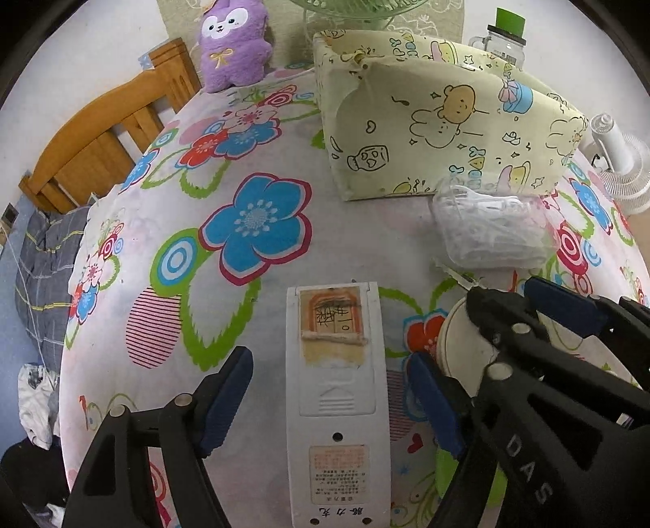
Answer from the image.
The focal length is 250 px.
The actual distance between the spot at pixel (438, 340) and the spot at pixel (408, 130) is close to 10.9 centimeters.
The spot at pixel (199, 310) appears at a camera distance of 14.0 centimeters.
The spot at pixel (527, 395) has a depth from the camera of 4.4 centimeters.
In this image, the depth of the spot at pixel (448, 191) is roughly 14.4 centimeters.
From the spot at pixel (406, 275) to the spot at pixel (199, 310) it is 12.6 centimeters.
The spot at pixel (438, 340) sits 11.5 centimeters from the camera.
